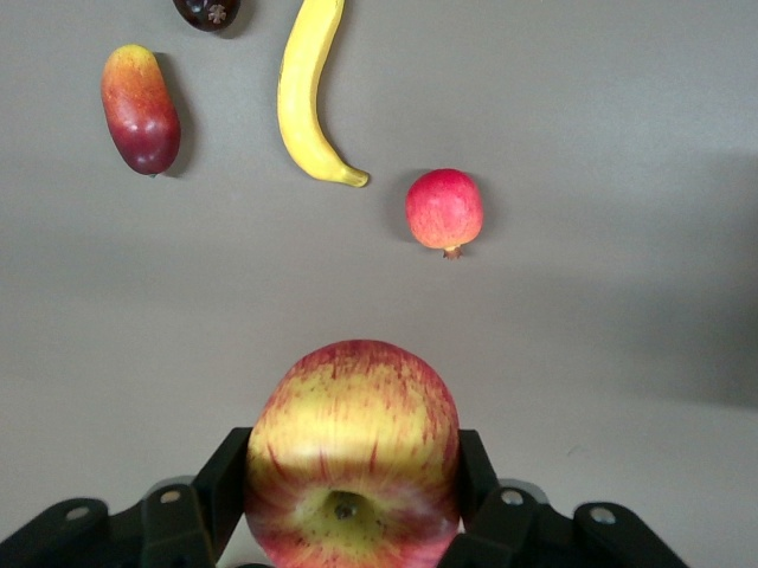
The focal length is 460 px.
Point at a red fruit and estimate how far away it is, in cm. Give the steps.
Location: (443, 200)
Edge pixels: (418, 240), (471, 180)
Size in pixels = sqrt((471 - 418)^2 + (240 - 180)^2) = 80 px
Physical size: about 7.4 cm
Depth = focal length * physical size / size in pixels = 460 * 7.4 / 80 = 42.5 cm
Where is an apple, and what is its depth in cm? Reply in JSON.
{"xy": [351, 472], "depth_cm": 12.3}
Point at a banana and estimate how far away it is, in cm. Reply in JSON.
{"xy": [316, 23], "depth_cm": 41.8}
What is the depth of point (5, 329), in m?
0.583
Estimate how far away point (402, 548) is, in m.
0.130
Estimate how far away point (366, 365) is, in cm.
14.1
